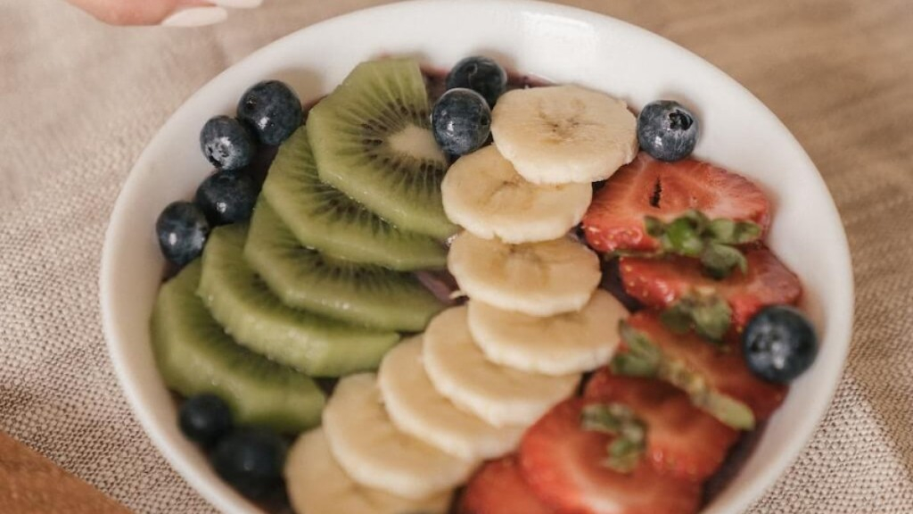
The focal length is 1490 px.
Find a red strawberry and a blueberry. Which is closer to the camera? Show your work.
Red strawberry: pixel (668, 201), depth ≈ 33.2 cm
Blueberry: pixel (778, 344), depth ≈ 29.7 cm
Depths: 29.7 < 33.2
Closer: blueberry
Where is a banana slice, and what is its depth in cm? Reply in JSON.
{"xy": [486, 376], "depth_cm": 30.0}
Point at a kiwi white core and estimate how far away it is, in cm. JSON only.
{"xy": [416, 144], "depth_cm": 34.7}
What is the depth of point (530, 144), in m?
0.338
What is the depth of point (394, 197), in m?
0.332
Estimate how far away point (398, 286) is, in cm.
32.2
